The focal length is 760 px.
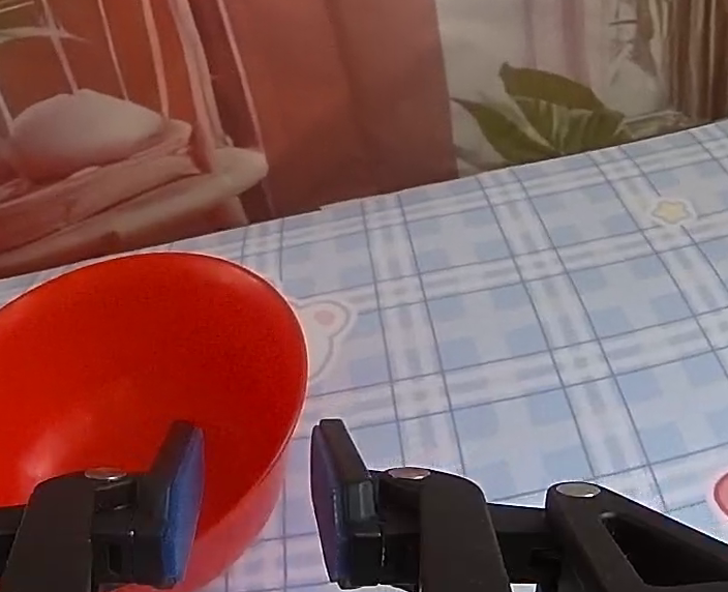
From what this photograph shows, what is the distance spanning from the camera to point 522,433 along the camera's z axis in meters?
0.229

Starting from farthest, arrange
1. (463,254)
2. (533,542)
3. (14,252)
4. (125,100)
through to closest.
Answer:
1. (14,252)
2. (125,100)
3. (463,254)
4. (533,542)

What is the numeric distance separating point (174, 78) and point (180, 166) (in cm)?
5.6

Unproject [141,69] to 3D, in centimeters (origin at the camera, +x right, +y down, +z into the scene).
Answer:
(-12.2, -12.5, 40.5)

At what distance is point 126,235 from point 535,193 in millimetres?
261

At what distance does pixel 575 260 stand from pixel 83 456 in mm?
184

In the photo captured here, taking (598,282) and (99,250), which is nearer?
(598,282)

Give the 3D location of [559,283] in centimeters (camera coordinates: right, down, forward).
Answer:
(7.1, -0.4, 27.4)

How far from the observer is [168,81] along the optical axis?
413mm

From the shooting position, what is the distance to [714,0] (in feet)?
1.348

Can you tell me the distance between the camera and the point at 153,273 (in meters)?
0.223

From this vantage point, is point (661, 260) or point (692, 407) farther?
point (661, 260)

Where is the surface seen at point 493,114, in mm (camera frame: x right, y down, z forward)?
(79, -107, 451)

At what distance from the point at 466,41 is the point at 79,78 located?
21.9cm

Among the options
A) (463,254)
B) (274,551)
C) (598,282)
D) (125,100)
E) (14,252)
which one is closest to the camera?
(274,551)

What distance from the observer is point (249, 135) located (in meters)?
0.446

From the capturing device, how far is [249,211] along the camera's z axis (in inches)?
18.73

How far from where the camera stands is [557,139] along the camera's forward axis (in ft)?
1.515

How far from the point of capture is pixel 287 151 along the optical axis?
0.458 metres

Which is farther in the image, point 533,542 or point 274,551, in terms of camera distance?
point 274,551

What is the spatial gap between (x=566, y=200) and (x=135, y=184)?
0.260 meters

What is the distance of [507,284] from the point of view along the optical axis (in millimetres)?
279

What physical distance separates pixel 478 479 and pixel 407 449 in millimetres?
24
